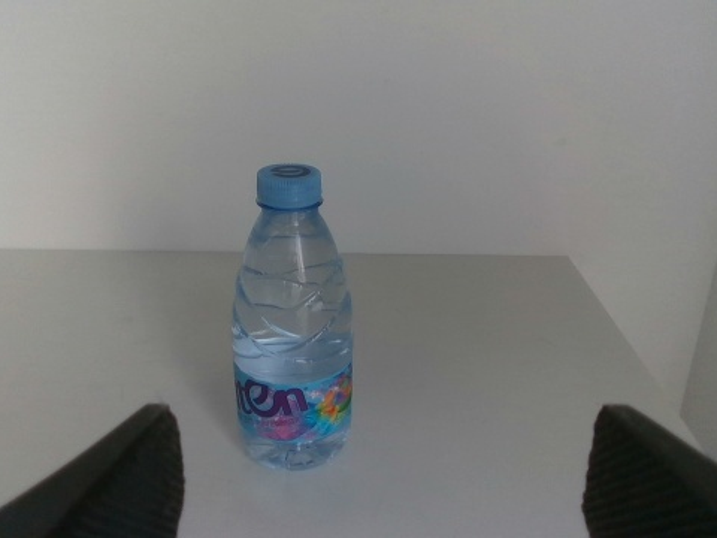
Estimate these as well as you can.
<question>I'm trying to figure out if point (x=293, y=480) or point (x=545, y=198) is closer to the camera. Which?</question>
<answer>Point (x=293, y=480)</answer>
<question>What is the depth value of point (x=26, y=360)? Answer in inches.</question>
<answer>18.7 in</answer>
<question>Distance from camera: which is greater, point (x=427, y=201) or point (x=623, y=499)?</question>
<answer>Point (x=427, y=201)</answer>
